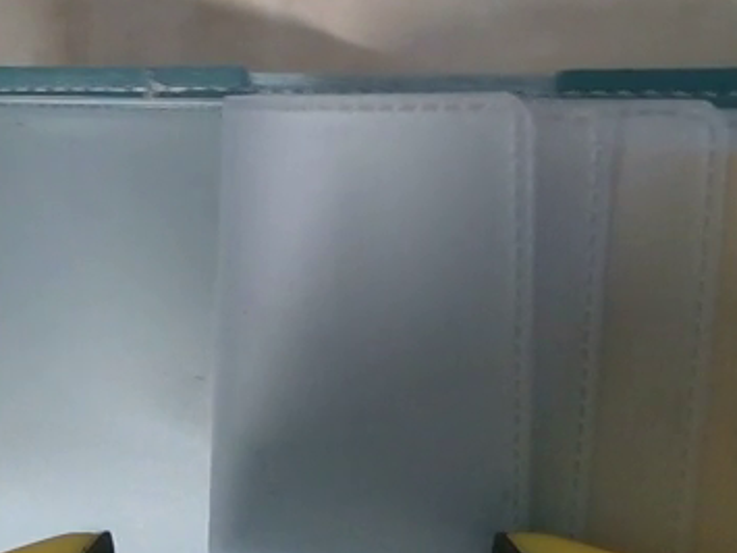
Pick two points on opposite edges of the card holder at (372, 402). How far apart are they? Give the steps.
True size ≈ 3.9 cm
Edge pixels: (215, 419), (528, 428)
Size in the image = √((528 − 215)² + (428 − 419)²) = 313 px
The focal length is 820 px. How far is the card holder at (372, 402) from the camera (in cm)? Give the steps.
Depth = focal length × true size / size in the image = 820 × 3.9 / 313 = 10.2 cm
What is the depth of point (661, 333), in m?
0.086
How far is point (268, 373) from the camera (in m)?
0.101
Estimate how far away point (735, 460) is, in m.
0.083
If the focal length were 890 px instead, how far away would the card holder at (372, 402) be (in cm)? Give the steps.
Depth = focal length × true size / size in the image = 890 × 3.9 / 313 = 11.1 cm
